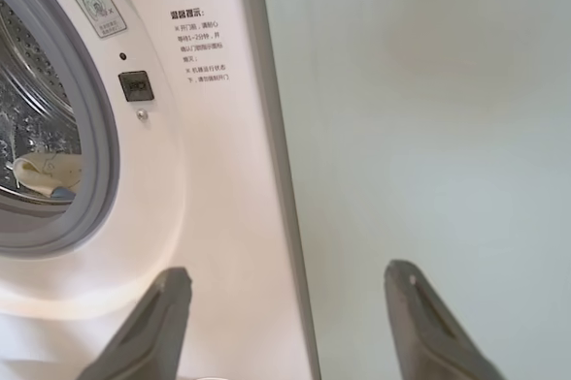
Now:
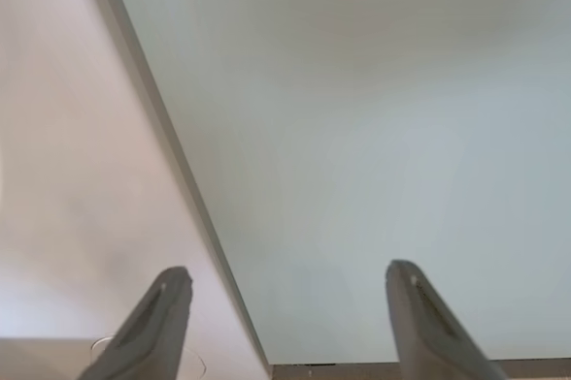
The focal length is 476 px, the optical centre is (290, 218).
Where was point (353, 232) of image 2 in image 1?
hidden
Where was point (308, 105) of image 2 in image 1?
[393, 231]
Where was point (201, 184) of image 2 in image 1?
[310, 272]
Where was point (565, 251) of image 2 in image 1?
[568, 348]
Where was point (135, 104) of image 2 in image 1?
[280, 218]
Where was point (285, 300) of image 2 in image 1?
[351, 363]
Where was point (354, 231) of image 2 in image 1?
hidden
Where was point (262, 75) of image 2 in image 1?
[367, 211]
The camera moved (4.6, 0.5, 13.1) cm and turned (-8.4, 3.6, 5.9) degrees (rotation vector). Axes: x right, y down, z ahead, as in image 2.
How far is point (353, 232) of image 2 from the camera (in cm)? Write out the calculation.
Match in image 1: hidden, so can't triangulate
Depth: about 30.4 cm
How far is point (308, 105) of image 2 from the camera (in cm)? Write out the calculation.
Match in image 1: (393, 231)
Lens distortion: small
Corrected for the turn = (393, 231) rotated by (8.4, -3.6, -5.9) degrees = (360, 152)
Parallax in x = 360 - 308 = 52 px
Pixels from centre = 360 - 290 = 70 px
Depth = (focal length * move right - pixels from centre * move ahead) / parallax = (476 * 4.6 - 70 * 13.1) / 52 = (2189.6 - 917) / 52 = 1272.6 / 52 = 24.5 cm
